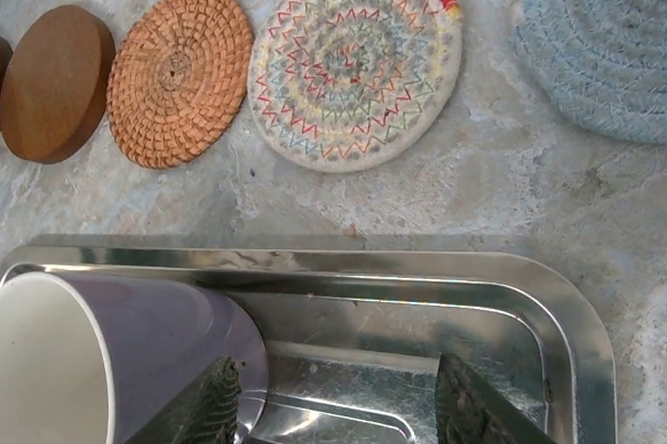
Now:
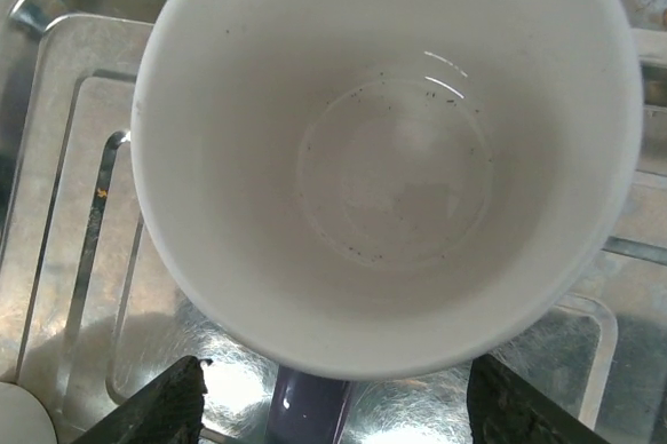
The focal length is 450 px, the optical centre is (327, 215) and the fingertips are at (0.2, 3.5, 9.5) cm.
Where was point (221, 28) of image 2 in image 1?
[9, 339]
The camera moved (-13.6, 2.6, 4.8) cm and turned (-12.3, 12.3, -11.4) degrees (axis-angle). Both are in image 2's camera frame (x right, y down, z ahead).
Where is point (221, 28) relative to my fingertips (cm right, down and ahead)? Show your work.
In image 1: (9, 339)
Lens distortion: small
Corrected for the turn = (9, 339) rotated by (12.3, -12.3, 11.4) degrees = (-167, 168)
Shift in x = -167 − 221 = -388 px
Pixels from centre = -167 − 327 = -494 px
Depth = (focal length × move right − pixels from centre × move ahead) / shift = (450 × (-13.6) − (-494) × 4.8) / (-388) = (-6120 − (-2371.2)) / (-388) = -3748.8 / (-388) = 9.7 cm
Right of the camera = (x − centre x) × depth / focal length = (221 − 327) × 9.7 / 450 = -2.3 cm
Down from the camera = (y − centre y) × depth / focal length = (28 − 215) × 9.7 / 450 = -4.0 cm
Offset = (right, down, depth) − fingertips = (-2.3, -4.0, 9.7) − (0.2, 3.5, 9.5) = (-2.5, -7.5, 0.2) cm
Between the fingers? no
